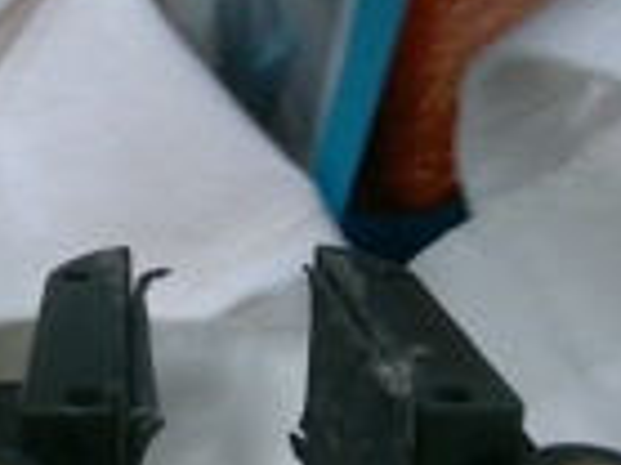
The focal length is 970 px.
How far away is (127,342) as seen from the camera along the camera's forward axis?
0.086 meters

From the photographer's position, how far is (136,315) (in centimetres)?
9.9

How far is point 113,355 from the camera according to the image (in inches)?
3.21

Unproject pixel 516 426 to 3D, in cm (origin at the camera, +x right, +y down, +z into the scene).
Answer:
(1.5, 1.5, 7.8)

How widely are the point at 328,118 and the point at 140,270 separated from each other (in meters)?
0.037

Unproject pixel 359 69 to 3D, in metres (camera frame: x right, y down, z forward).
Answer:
(0.006, -0.024, 0.144)

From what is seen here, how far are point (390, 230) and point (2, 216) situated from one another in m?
0.066

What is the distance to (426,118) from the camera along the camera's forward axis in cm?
15.9

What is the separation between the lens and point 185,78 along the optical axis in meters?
0.159

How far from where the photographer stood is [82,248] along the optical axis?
139 millimetres

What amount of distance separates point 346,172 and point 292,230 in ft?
0.068

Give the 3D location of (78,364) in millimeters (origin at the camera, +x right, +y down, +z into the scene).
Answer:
(-20, 11, 79)

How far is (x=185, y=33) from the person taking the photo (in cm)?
17.3

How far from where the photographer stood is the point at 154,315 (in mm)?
109

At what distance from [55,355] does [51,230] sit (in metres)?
0.067

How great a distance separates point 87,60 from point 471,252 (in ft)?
0.239

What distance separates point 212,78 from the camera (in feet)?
0.530
